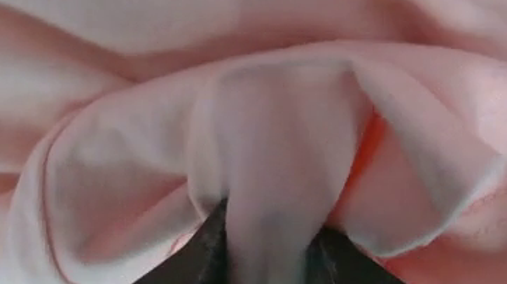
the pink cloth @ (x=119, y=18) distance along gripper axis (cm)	2
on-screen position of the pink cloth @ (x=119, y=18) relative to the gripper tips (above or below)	above
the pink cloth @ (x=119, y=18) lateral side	left
